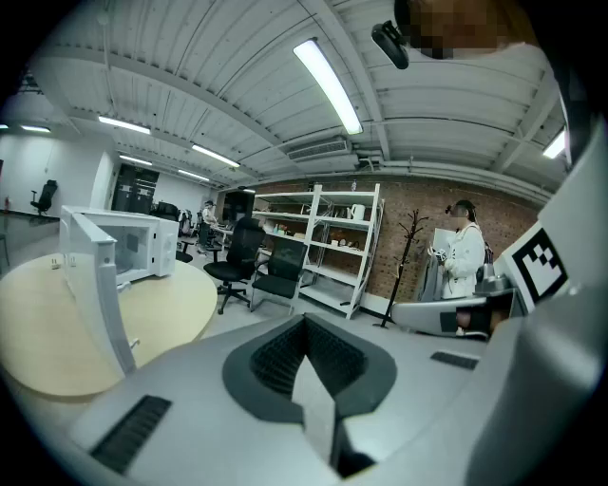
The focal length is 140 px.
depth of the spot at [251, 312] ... 1.71 m
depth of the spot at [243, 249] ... 1.91 m
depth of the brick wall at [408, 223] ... 2.21 m
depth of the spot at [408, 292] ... 2.07 m
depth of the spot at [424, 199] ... 2.04 m
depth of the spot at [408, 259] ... 2.15 m
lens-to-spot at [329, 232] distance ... 2.92 m
